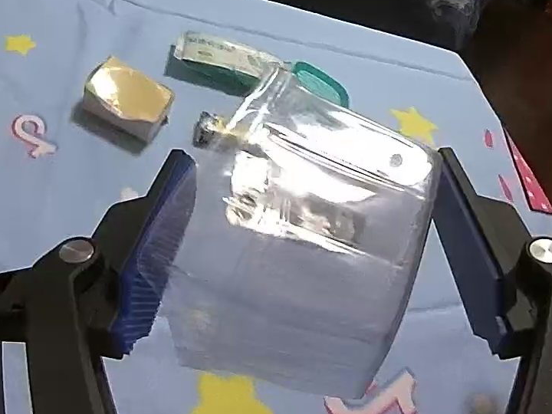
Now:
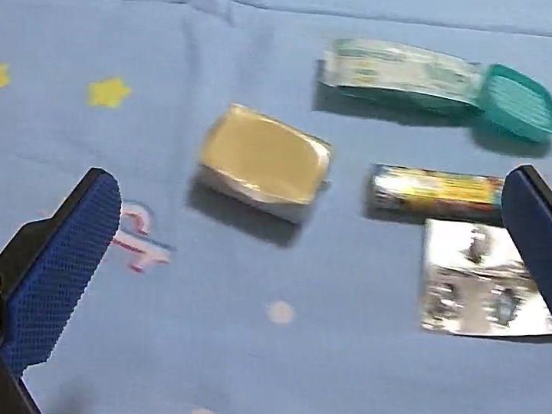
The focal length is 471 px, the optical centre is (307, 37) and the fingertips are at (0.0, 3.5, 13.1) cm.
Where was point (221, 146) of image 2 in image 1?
[98, 79]
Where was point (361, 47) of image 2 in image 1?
[204, 38]
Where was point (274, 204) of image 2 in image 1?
[131, 120]
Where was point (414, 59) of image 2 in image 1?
[241, 51]
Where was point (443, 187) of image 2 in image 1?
[249, 132]
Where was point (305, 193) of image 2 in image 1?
[153, 117]
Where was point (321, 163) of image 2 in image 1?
[165, 101]
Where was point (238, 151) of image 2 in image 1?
[109, 84]
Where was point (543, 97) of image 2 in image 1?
[338, 91]
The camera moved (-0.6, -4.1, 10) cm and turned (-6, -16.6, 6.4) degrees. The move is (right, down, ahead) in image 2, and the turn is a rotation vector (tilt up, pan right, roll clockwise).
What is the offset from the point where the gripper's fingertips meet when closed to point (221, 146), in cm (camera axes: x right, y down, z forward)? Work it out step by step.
Same point in image 1: (98, 79)
Lens distortion: significant, but it mostly cancels in the depth
Without the rotation = (98, 79) rotated by (6, 16.6, -6.4) degrees = (250, 42)
Shift in y = 42 − 146 = -104 px
Pixels from centre = 42 − 37 = 5 px
Depth = (focal length × move down − pixels from centre × move ahead) / shift = (471 × (-4.1) − 5 × 10) / (-104) = (-1931.1 − 50) / (-104) = -1981.1 / (-104) = 19.0 cm
Right of the camera ≈ -3.6 cm
Down from the camera ≈ 4.5 cm
From the fingertips = (right, down, depth) − fingertips = (-3.6, 4.5, 19.0) − (0.0, 3.5, 13.1) = (-3.6, 1.0, 5.9) cm
Between the fingers? no
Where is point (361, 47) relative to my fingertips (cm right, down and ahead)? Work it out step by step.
Same point in image 1: (204, 38)
Lens distortion: small
Without the rotation = (204, 38) rotated by (6, 16.6, -6.4) degrees = (340, -8)
Shift in y = -8 − 47 = -55 px
Pixels from centre = -8 − 37 = -45 px
Depth = (focal length × move down − pixels from centre × move ahead) / shift = (471 × (-4.1) − (-45) × 10) / (-55) = (-1931.1 − (-450)) / (-55) = -1481.1 / (-55) = 26.9 cm
Right of the camera = (x − centre x) × depth / focal length = (361 − 307) × 26.9 / 471 = 3.1 cm
Down from the camera = (y − centre y) × depth / focal length = (47 − 37) × 26.9 / 471 = 0.6 cm
From the fingertips = (right, down, depth) − fingertips = (3.1, 0.6, 26.9) − (0.0, 3.5, 13.1) = (3.1, -2.9, 13.8) cm
Between the fingers? no
